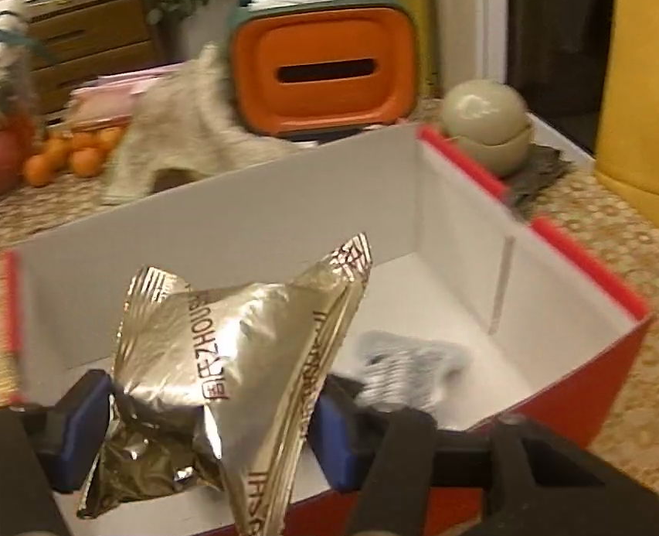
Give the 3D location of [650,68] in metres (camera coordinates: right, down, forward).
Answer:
(0.303, -0.172, 0.445)

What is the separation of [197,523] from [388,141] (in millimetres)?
260

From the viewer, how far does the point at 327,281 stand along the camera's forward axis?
150 millimetres

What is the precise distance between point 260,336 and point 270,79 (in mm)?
456

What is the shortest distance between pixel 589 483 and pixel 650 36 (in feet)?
1.631

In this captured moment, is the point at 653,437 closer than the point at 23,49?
Yes

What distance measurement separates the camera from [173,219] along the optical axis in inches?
13.26

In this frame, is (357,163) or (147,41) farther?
(147,41)

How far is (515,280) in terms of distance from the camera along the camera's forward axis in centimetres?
32.8

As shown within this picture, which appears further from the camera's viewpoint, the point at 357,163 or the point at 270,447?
the point at 357,163

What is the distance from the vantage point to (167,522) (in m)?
0.277

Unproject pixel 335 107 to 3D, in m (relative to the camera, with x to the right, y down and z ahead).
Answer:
(0.009, -0.161, 0.568)

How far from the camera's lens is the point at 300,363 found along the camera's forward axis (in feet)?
0.436

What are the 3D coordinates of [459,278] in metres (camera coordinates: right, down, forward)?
(0.090, 0.008, 0.391)

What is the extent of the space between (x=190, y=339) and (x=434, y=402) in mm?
210

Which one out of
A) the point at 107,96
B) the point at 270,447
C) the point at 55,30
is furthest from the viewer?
the point at 55,30

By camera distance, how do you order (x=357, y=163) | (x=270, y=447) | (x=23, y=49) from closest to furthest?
1. (x=270, y=447)
2. (x=357, y=163)
3. (x=23, y=49)

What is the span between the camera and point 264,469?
0.388ft

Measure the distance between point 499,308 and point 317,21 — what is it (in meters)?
0.324

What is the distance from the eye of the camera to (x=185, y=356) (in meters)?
0.130

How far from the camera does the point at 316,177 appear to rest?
1.202ft

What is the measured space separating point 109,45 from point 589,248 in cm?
150.0

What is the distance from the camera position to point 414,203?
41.3 cm
